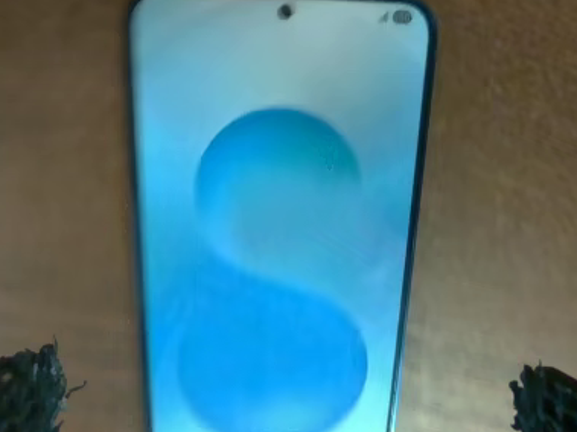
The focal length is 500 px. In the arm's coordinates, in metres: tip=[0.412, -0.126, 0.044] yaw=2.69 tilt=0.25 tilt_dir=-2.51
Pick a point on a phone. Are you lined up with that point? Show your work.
Phone: pixel (279, 76)
Going straight down, the gripper lands at: (276, 295)
Offset right in the image ≈ 0.001 m
Offset up in the image ≈ 0.060 m
Image right, in the arm's axes = (cos(yaw), sin(yaw)) = (cos(2.69), sin(2.69)) = (-0.900, 0.436)
Image up, in the arm's axes = (-sin(yaw), cos(yaw)) = (-0.436, -0.900)
Move = offset right * image right + offset up * image up = 0.001 * (-0.900, 0.436) + 0.060 * (-0.436, -0.900) = (-0.027, -0.054) m
Target = tip + move = (0.412, -0.126) + (-0.027, -0.054) = (0.385, -0.180) m
Length of the move = sqrt((-0.027)^2 + (-0.054)^2) = 0.060 m
Lined up (within 0.02 m)? 0.060 >= 0.02, so no
